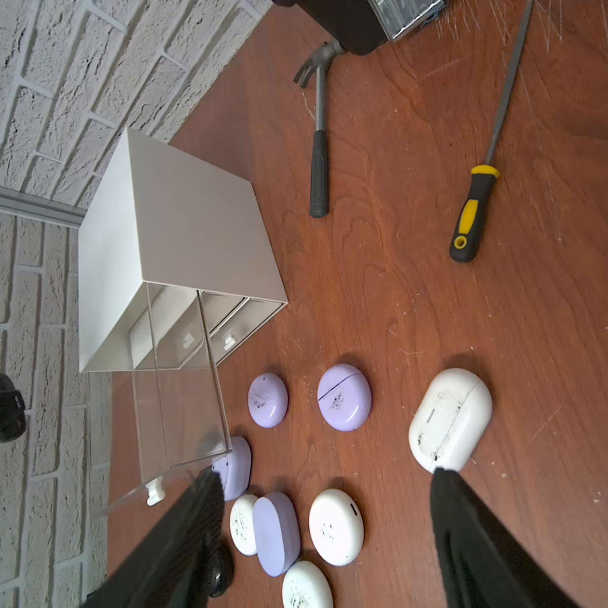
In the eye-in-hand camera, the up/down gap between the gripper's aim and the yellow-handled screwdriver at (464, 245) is 1.6 cm up.
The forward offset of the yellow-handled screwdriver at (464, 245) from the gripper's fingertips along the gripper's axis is 15.6 cm.
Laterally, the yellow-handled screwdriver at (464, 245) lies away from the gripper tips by 8.9 cm to the right.
